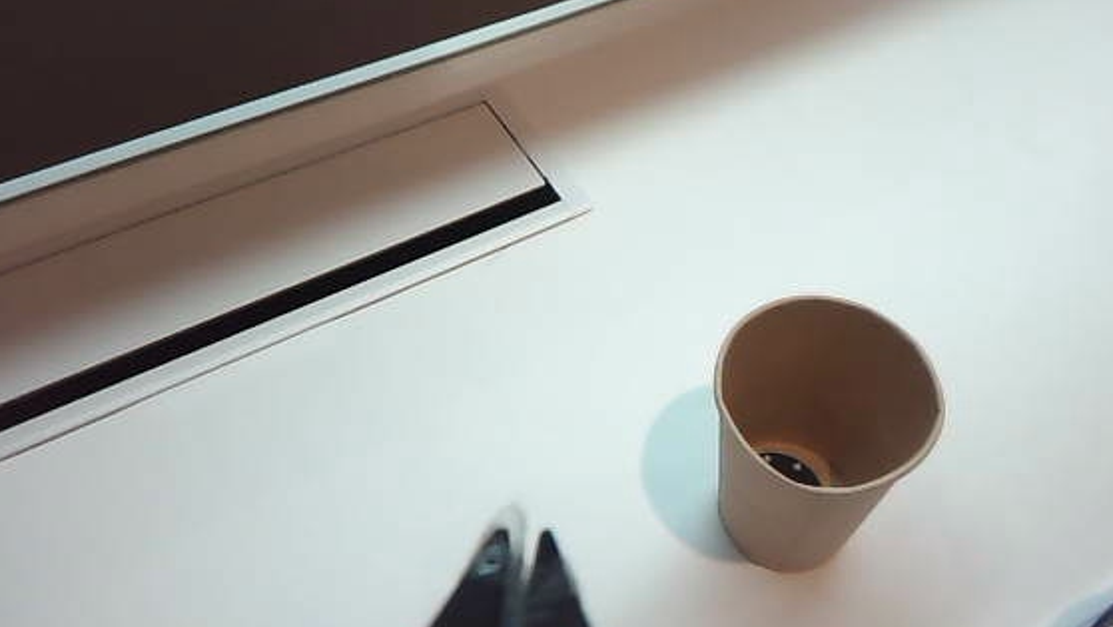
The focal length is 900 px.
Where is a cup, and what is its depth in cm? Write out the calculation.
Location: (826, 396)
Edge pixels: (720, 509), (892, 325)
Size in the image = √((892 - 720)² + (509 - 325)²) = 252 px
True size ≈ 9.4 cm
Distance = focal length · true size / size in the image = 900 · 9.4 / 252 = 33.6 cm
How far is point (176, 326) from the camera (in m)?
0.417
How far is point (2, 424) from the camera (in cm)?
38.2
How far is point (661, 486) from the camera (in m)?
0.372
